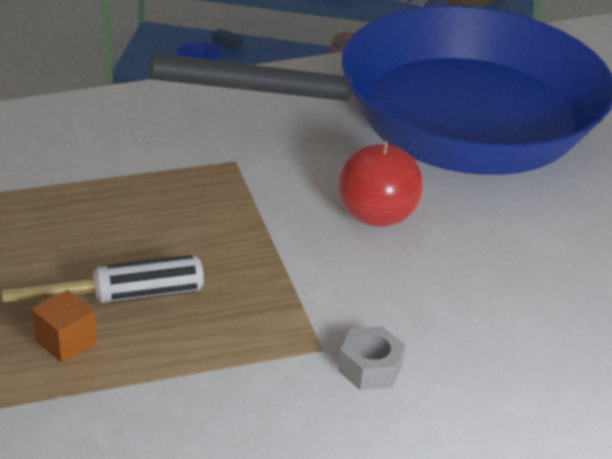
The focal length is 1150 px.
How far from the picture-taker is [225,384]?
29.73 inches

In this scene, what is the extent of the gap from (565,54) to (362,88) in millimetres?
196

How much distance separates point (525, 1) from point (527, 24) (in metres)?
1.221

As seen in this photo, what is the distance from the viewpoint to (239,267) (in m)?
0.848

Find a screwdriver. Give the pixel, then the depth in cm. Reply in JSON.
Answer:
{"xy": [124, 281], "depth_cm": 79.4}

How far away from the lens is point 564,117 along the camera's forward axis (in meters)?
1.036

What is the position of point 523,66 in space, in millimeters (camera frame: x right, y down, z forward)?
(206, -155, 1096)

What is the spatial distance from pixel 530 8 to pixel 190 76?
143.6 centimetres

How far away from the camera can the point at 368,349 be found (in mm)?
781

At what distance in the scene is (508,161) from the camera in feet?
3.092

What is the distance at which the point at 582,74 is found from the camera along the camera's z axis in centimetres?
105.1

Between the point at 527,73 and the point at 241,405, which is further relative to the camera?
the point at 527,73

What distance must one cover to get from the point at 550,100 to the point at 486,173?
0.141 meters

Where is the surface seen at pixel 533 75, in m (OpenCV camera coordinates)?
(0.214, -0.145, 1.091)

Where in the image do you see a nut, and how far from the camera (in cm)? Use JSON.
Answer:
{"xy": [366, 368], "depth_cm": 74.7}

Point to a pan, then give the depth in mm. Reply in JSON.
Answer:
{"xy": [447, 86], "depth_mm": 1067}

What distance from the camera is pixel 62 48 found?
8.103 feet

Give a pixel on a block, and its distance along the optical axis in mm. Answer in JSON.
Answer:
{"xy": [64, 326], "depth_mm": 745}

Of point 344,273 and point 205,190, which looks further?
point 205,190

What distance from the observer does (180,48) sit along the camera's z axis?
2.420 metres

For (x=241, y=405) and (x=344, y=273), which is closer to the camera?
(x=241, y=405)
